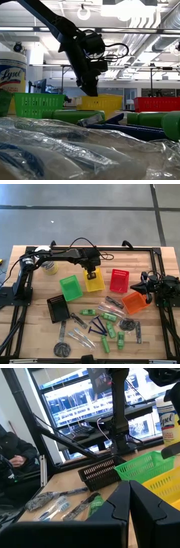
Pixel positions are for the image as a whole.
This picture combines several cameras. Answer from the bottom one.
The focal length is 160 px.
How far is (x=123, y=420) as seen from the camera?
2.230ft

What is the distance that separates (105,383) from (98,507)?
3.649 feet

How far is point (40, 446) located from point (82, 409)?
2.942m

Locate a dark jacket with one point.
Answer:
[13,444]

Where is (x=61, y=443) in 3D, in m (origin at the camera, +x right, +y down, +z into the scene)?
(-0.127, -0.069, 0.799)

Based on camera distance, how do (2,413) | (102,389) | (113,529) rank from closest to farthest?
(113,529) → (102,389) → (2,413)

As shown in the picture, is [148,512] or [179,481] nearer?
[148,512]

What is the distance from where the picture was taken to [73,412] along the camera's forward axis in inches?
142.26

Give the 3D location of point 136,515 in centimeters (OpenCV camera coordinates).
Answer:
(2.4, 2.9, 8.0)

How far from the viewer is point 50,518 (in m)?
0.469

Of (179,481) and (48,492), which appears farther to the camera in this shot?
(48,492)

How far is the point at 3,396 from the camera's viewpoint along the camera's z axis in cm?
323.3

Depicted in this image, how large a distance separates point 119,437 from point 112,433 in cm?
3.8

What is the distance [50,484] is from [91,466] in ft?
0.730

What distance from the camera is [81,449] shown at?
787mm

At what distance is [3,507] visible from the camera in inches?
61.95

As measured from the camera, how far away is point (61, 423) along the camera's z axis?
3736mm

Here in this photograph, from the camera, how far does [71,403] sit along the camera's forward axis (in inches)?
139.77
